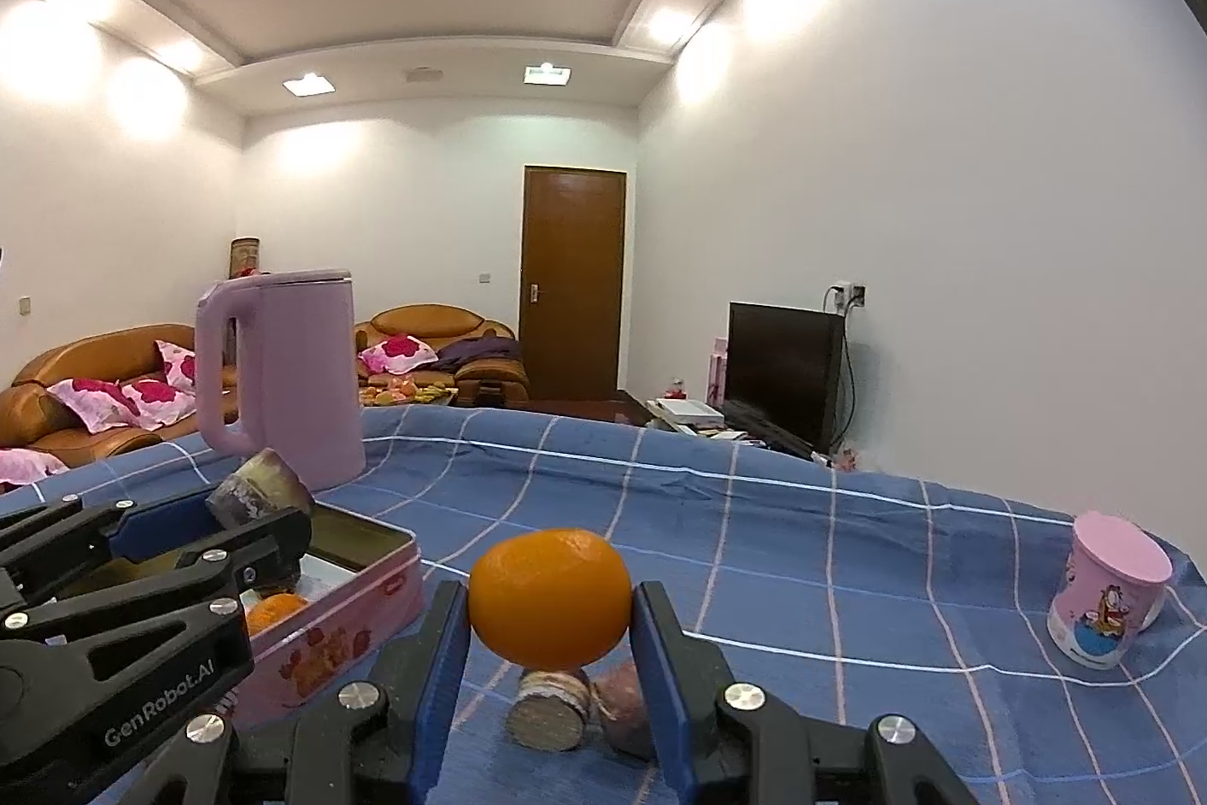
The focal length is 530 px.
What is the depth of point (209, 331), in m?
0.382
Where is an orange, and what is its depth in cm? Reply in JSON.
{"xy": [547, 594], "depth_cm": 11.0}
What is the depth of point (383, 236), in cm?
401.1
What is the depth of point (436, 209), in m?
4.011
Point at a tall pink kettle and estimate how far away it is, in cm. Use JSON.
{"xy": [295, 320], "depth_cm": 43.9}
